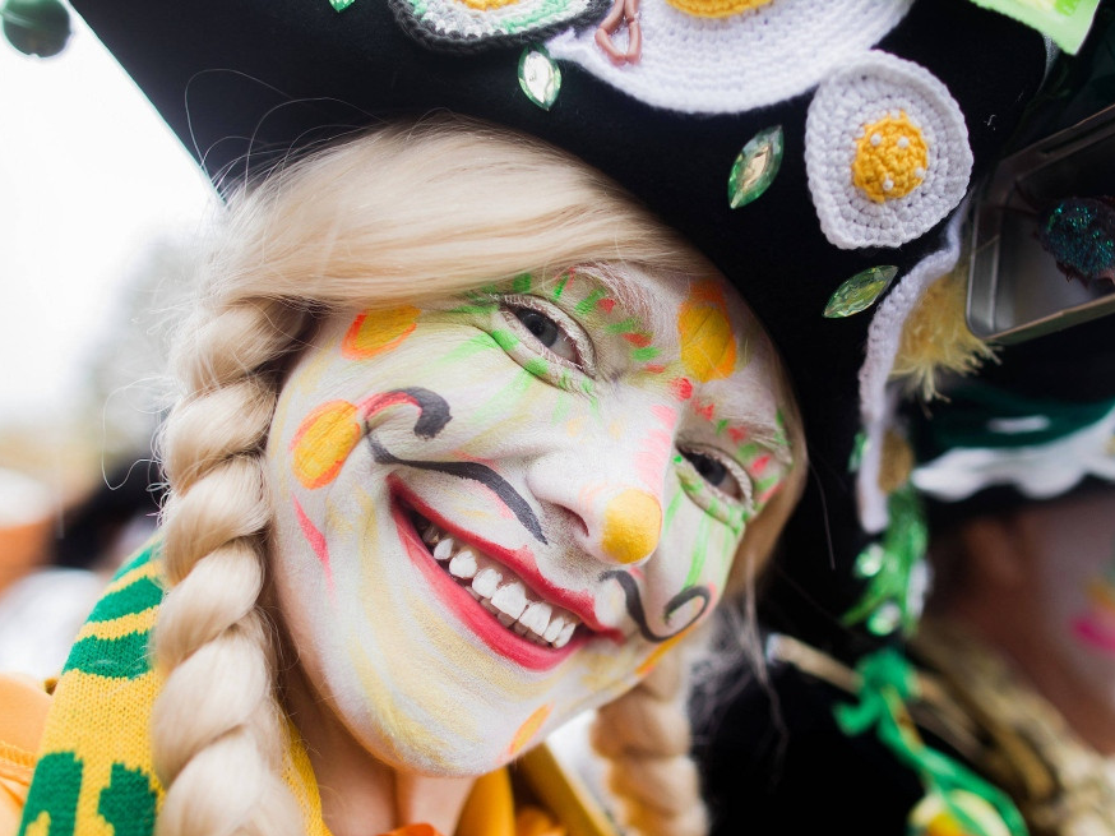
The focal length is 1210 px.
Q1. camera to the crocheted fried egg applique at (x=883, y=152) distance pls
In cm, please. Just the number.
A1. 39.9

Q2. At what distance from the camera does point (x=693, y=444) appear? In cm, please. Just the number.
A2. 45.7

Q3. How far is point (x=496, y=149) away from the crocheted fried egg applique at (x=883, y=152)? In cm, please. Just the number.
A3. 13.0

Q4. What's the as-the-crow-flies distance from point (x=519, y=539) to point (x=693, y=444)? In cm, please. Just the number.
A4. 8.6

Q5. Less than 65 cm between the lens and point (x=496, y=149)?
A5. yes

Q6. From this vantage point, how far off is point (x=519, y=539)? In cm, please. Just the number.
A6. 40.4

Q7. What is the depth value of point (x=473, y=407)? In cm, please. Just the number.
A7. 39.6

